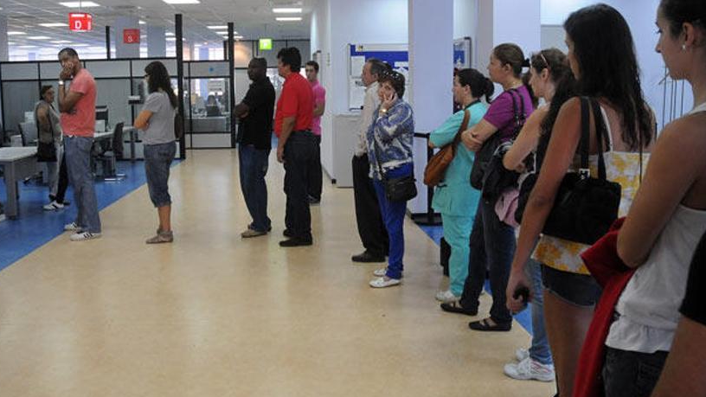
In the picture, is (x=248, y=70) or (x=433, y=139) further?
(x=248, y=70)

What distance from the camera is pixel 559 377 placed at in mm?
2342

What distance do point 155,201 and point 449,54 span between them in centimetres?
303

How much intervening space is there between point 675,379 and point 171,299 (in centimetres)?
416

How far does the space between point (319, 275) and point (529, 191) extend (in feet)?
10.5

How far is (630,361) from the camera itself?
131 cm

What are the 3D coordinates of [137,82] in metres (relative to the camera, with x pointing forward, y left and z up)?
(14.55, 4.24, 2.28)

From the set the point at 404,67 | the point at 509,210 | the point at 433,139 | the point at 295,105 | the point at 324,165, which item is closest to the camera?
the point at 509,210

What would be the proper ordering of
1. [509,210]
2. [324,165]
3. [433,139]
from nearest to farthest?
1. [509,210]
2. [433,139]
3. [324,165]

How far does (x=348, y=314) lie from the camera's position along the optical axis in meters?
4.48

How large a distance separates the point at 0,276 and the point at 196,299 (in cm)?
176

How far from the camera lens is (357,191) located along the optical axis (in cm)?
571

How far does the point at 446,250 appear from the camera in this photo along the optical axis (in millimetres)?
5397

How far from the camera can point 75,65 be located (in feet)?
22.3

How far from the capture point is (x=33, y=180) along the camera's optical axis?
36.0 feet

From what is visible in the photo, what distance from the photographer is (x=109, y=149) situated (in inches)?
459

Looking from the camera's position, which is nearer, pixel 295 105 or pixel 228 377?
pixel 228 377

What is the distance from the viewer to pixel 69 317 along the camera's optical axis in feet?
14.7

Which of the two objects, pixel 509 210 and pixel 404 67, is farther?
pixel 404 67

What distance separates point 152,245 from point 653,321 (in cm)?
581

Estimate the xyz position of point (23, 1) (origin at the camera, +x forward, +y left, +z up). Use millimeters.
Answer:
(13824, 6159, 3691)

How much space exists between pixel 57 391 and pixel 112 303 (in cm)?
144

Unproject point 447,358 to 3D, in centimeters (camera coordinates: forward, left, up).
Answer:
(371, -48, -80)
